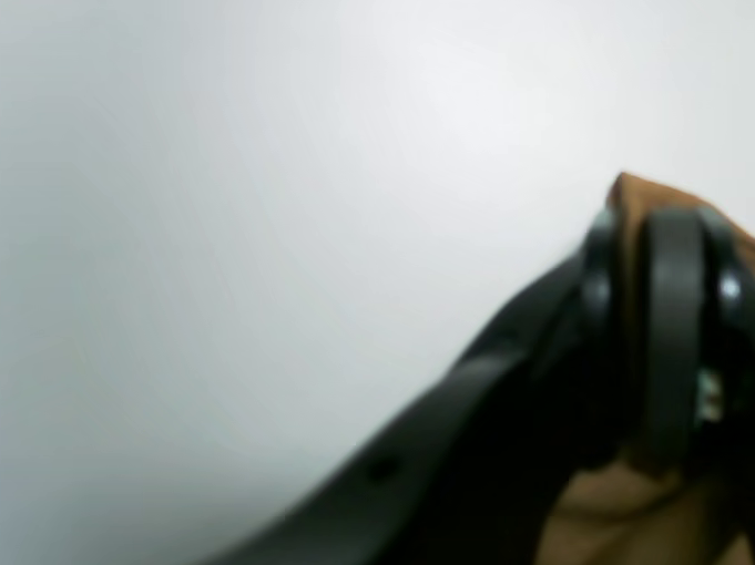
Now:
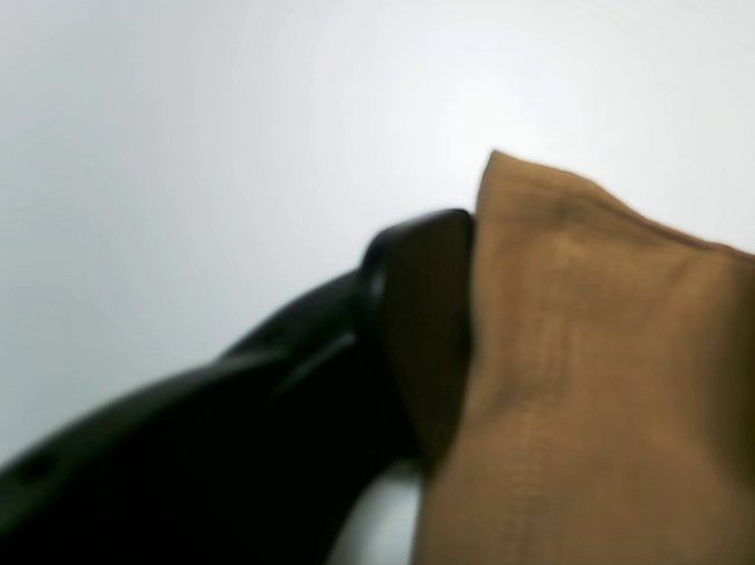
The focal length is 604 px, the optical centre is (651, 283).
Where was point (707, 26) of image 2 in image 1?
out of view
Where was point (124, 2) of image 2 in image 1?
out of view
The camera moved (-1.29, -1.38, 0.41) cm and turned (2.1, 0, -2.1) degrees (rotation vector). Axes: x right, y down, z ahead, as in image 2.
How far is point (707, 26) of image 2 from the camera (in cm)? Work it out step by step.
Same point in image 1: out of view, so can't triangulate
Estimated depth ≈ 11.8 cm
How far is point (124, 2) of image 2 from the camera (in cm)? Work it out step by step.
Same point in image 1: out of view, so can't triangulate
Estimated depth ≈ 9.1 cm
